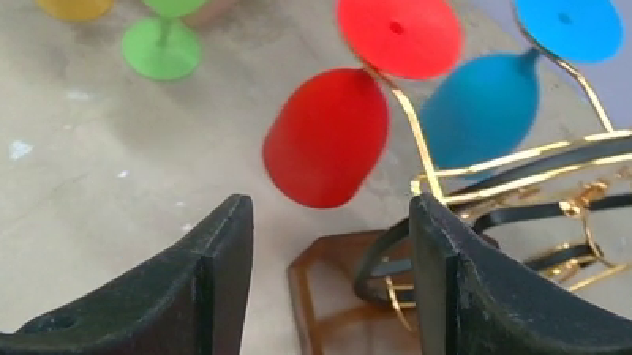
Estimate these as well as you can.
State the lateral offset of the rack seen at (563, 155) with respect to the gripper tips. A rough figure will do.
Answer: Right by 12 cm
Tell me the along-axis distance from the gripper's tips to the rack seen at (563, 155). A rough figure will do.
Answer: Approx. 12 cm
